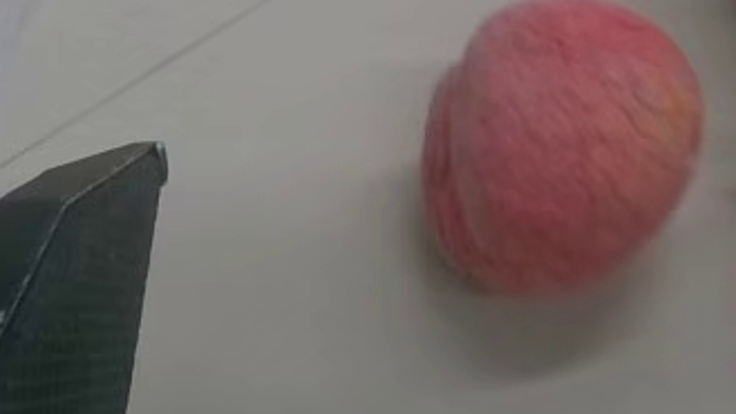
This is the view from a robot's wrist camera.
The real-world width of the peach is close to 2.1 inches.
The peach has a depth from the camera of 6.8 inches.
